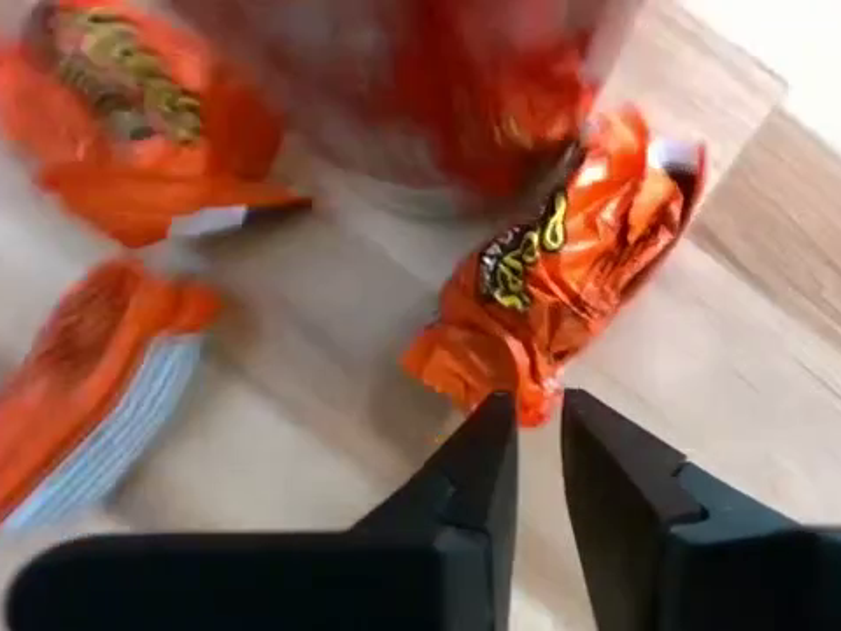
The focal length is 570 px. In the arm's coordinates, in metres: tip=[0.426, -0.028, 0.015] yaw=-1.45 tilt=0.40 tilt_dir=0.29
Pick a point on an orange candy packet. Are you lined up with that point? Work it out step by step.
Orange candy packet: at (554, 267)
Spot straight below the gripper: (544, 399)
Error right in the picture: about 0.000 m
Error up in the picture: about 0.027 m
Picture right, in the arm's axes = (cos(yaw), sin(yaw)) = (cos(-1.45), sin(-1.45)) = (0.121, -0.993)
Picture up, in the arm's axes = (-sin(yaw), cos(yaw)) = (0.993, 0.121)
Move = error right * picture right + error up * picture up = 0.000 * (0.121, -0.993) + 0.027 * (0.993, 0.121) = (0.027, 0.003) m
Target = tip + move = (0.426, -0.028) + (0.027, 0.003) = (0.453, -0.025) m
Length of the move = sqrt(0.027^2 + 0.003^2) = 0.027 m
Lined up (within 0.02 m)? 0.027 >= 0.02, so no
